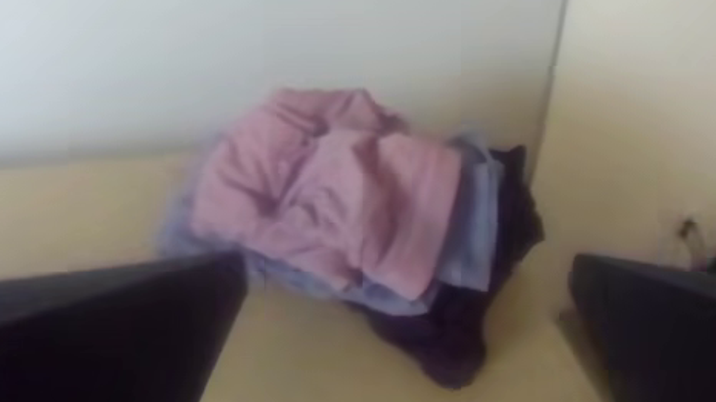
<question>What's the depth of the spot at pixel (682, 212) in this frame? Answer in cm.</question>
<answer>119.2</answer>
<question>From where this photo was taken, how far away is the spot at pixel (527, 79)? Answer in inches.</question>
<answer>34.1</answer>
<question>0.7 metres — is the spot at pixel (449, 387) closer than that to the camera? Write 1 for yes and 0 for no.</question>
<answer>1</answer>
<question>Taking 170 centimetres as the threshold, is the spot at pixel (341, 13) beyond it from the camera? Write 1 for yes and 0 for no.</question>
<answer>0</answer>
